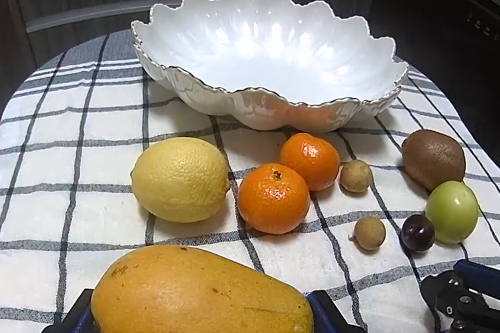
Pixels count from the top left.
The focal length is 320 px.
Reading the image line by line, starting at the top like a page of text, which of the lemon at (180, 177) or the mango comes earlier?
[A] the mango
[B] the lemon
[B]

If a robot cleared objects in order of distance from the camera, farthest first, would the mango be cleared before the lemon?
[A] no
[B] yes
[A]

